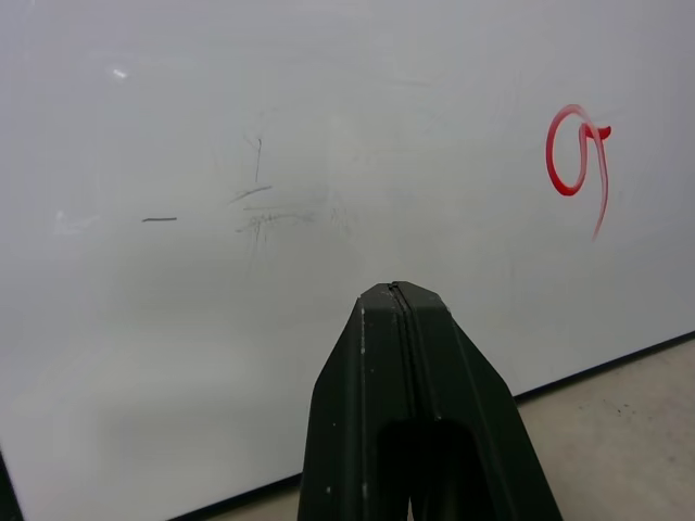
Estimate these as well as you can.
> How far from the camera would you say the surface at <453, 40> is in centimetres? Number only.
15.1
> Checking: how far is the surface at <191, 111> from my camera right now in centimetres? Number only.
12.0
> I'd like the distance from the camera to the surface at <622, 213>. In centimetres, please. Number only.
20.5
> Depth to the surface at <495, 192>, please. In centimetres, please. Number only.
16.9
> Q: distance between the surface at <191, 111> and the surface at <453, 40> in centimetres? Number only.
9.5
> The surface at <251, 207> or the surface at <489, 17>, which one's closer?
surface at <251, 207>
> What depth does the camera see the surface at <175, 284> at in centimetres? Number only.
12.3
